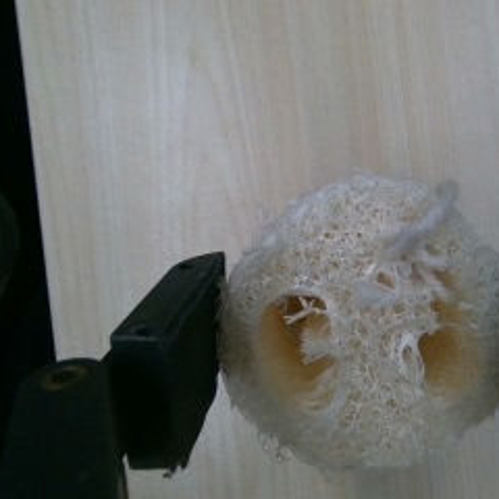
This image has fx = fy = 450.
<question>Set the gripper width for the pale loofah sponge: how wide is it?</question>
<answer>The width across the pale loofah sponge works out to 0.051m.</answer>
